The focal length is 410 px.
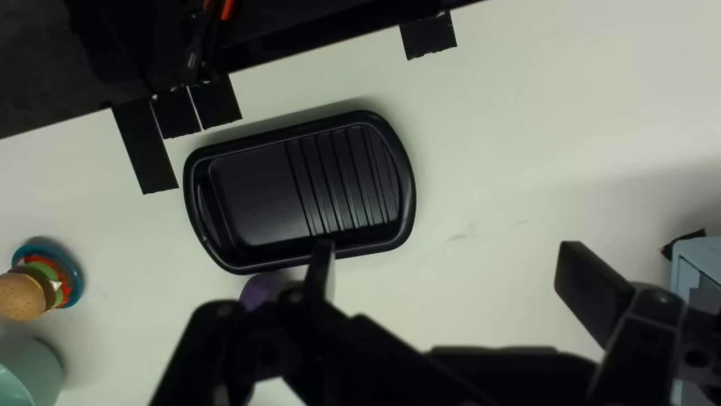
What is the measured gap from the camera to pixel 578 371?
0.292ft

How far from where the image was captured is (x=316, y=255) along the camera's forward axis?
5.61 inches

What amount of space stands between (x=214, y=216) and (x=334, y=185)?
0.486 ft

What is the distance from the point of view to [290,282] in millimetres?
509

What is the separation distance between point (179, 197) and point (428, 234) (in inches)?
11.78

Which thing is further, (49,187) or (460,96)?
(49,187)

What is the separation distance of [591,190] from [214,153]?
15.94 inches

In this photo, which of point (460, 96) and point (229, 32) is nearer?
point (460, 96)

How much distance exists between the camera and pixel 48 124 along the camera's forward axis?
0.489m

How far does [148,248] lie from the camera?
1.727 ft

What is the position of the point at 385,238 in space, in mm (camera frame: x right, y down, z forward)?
(24, 37, 446)

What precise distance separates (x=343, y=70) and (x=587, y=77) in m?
0.238

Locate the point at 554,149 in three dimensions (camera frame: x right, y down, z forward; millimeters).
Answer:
(196, -57, 422)

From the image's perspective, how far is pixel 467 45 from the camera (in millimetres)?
402

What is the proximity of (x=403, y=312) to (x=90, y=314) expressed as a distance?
434 millimetres

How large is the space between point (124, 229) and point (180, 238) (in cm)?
7.4

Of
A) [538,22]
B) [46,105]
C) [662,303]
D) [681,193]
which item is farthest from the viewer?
[46,105]

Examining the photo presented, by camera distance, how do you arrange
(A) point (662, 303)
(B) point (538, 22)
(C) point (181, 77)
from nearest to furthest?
1. (A) point (662, 303)
2. (B) point (538, 22)
3. (C) point (181, 77)

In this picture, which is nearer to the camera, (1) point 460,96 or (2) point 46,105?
(1) point 460,96

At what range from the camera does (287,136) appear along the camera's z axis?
44.0 centimetres

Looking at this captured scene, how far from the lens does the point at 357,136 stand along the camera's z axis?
1.432ft

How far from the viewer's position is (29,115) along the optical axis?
1.268 metres

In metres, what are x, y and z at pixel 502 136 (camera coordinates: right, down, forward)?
(0.143, -0.071, 0.425)
